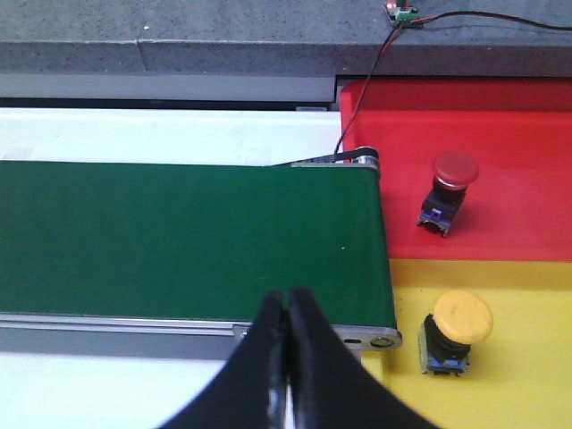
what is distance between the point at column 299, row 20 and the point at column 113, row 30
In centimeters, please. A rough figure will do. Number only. 21
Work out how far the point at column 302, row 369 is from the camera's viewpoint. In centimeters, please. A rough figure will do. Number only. 8
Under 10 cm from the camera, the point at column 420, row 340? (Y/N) N
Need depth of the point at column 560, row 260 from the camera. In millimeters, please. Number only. 364
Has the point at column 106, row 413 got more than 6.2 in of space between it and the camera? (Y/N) Y
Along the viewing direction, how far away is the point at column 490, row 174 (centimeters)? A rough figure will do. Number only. 47
